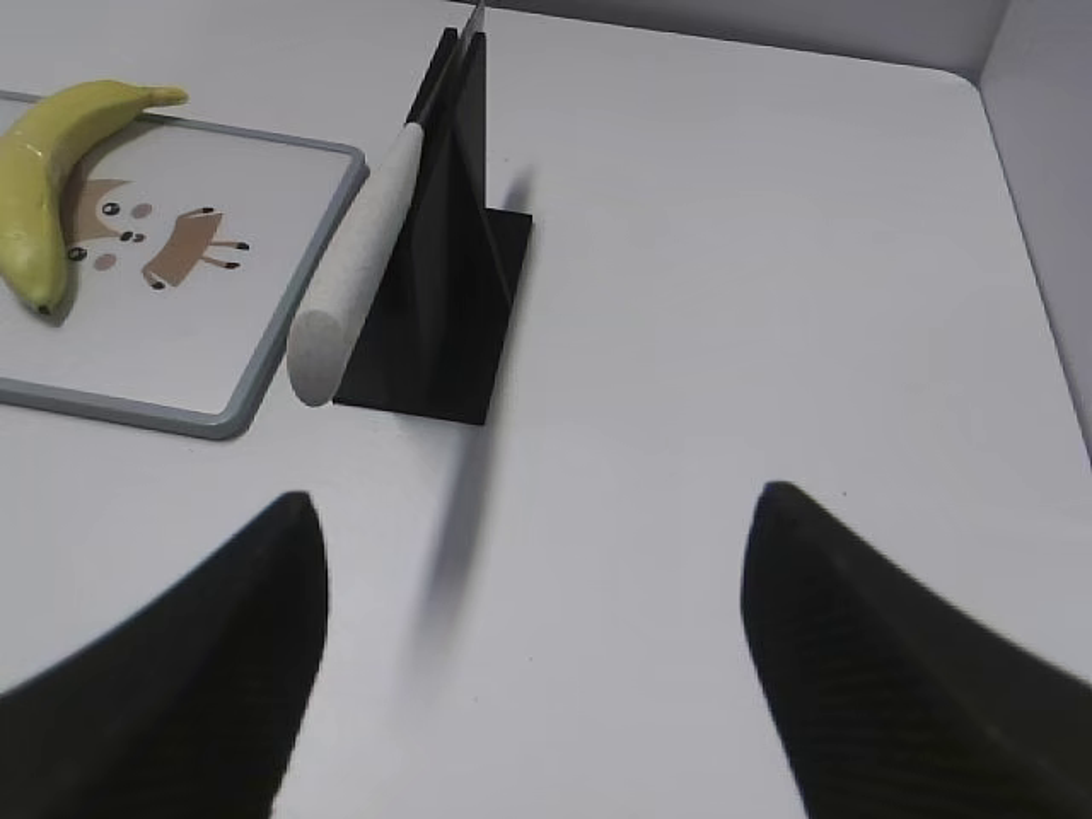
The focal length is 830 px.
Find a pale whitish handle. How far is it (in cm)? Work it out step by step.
Position in the image: (335, 306)
Edge pixels: (327, 250), (382, 272)
Span in pixels = √((382 − 327)² + (272 − 250)²) = 59 px
Actual span ≈ 2.0 cm
Distance = focal length × actual span / span in pixels = 830 × 2.0 / 59 = 28.1 cm
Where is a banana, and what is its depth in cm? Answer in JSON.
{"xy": [46, 140], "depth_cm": 46.7}
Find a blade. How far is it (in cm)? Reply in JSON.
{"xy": [464, 38], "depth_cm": 40.0}
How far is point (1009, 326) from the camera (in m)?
0.479
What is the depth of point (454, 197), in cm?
39.4
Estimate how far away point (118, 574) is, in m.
0.357
